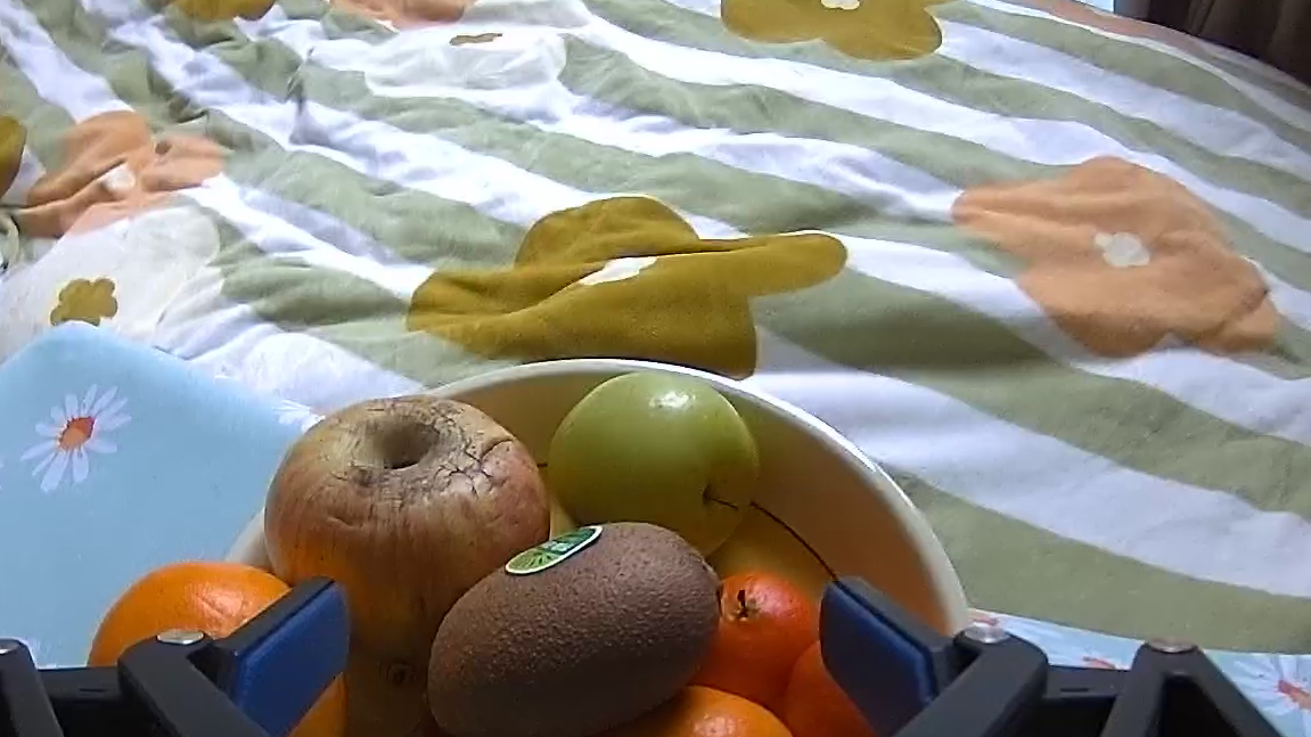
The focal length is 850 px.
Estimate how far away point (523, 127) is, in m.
0.81
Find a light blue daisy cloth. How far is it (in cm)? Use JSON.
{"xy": [100, 461], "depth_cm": 30.5}
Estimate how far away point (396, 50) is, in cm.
95.0
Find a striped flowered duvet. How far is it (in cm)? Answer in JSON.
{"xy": [335, 142], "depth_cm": 83.9}
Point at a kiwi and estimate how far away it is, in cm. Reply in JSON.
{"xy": [563, 652], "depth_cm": 16.1}
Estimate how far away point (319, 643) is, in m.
0.12
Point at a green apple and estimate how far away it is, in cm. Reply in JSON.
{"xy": [652, 445], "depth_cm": 21.9}
